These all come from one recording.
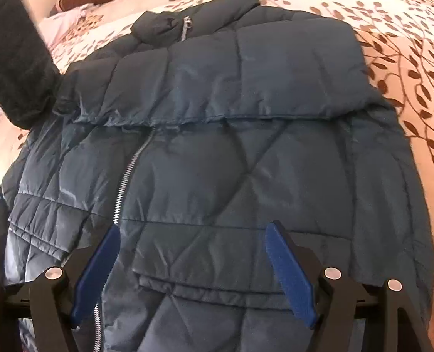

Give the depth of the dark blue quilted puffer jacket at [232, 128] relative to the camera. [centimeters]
Depth: 21.7 centimeters.
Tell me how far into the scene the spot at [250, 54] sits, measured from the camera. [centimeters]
It's roughly 25.8 centimeters from the lens.
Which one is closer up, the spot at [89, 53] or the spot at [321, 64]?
The spot at [321, 64], it seems.
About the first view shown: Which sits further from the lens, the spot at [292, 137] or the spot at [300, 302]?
The more distant is the spot at [292, 137].
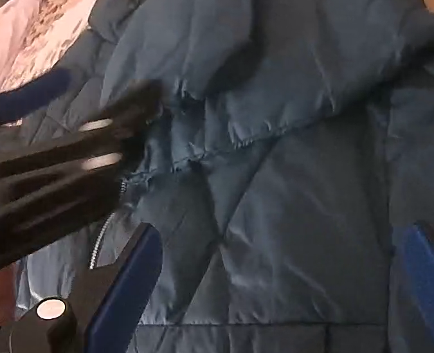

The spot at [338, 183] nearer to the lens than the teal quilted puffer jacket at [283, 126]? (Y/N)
Y
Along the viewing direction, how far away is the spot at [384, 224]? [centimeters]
The spot at [384, 224] sits about 15.8 centimeters away.
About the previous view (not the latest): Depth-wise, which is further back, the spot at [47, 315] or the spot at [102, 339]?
The spot at [102, 339] is further away.
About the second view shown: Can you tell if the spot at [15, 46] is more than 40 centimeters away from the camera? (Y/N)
Y
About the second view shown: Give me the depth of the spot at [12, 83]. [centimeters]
77.7 centimeters.
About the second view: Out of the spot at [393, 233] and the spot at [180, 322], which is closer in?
The spot at [393, 233] is the nearer one.
